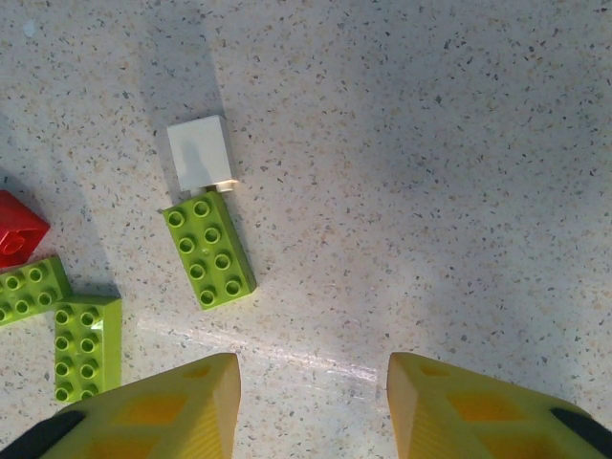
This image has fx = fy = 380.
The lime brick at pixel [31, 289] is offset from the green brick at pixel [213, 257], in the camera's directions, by 12.0 centimetres left, 2.1 centimetres down and 1.8 centimetres forward.
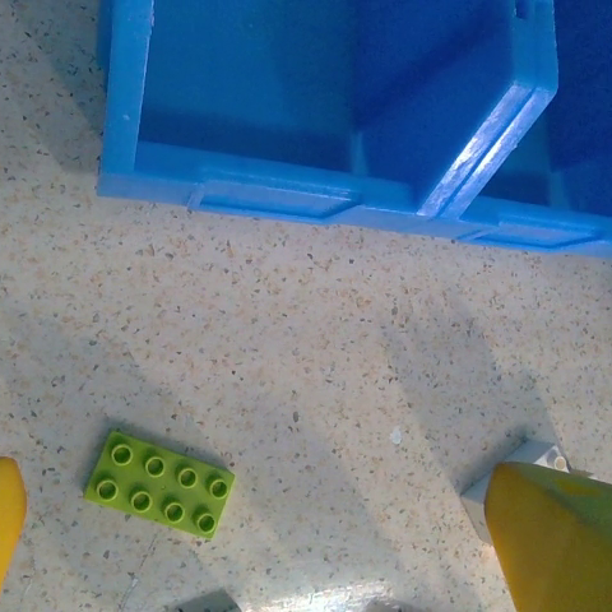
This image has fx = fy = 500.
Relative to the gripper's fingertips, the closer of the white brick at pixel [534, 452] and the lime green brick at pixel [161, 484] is the lime green brick.
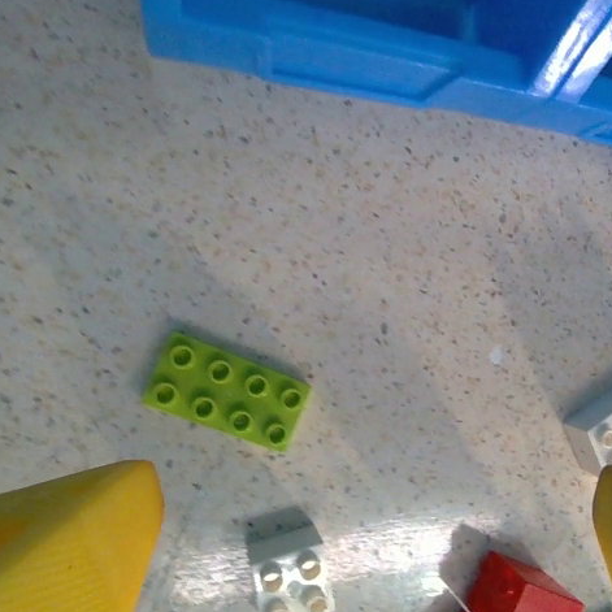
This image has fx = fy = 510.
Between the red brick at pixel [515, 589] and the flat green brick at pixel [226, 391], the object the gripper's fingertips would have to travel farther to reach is the red brick.
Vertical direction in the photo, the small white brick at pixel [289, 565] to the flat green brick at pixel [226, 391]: up.
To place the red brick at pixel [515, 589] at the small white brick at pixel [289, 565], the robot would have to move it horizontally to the left in the image.
